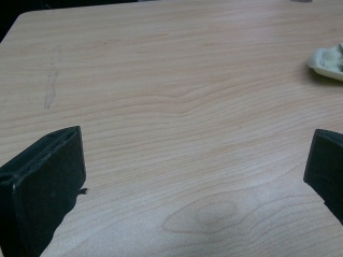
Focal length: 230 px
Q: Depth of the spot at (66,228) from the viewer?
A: Measured from the camera, the spot at (66,228) is 13.1 centimeters away.
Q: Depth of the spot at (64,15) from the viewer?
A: Measured from the camera, the spot at (64,15) is 45.0 centimeters away.
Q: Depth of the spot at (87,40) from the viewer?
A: Measured from the camera, the spot at (87,40) is 34.6 centimeters away.
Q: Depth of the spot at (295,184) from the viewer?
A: Measured from the camera, the spot at (295,184) is 15.0 centimeters away.
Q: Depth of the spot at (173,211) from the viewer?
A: Measured from the camera, the spot at (173,211) is 13.8 centimeters away.
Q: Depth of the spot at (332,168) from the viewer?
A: Measured from the camera, the spot at (332,168) is 7.8 centimeters away.
